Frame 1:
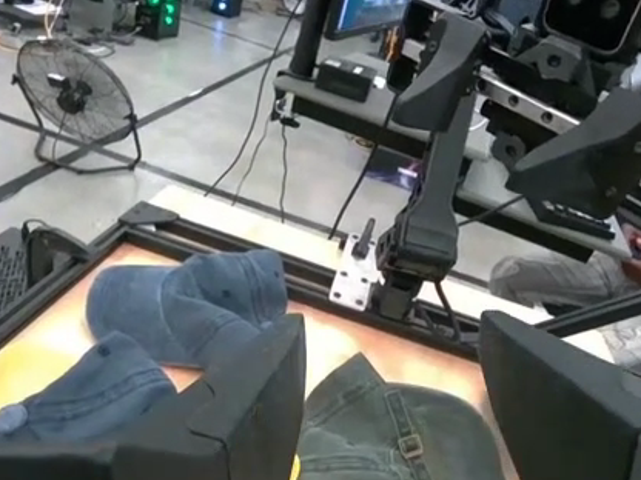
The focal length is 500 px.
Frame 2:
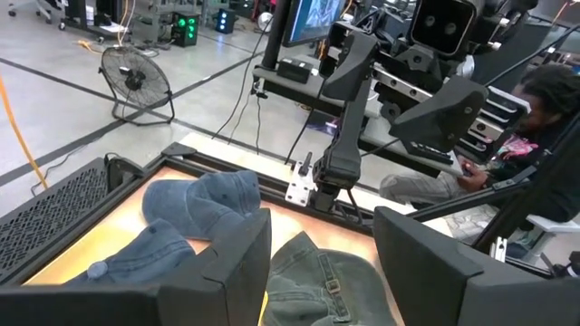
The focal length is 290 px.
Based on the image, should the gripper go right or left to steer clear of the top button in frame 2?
Right.
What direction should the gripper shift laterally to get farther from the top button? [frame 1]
Right.
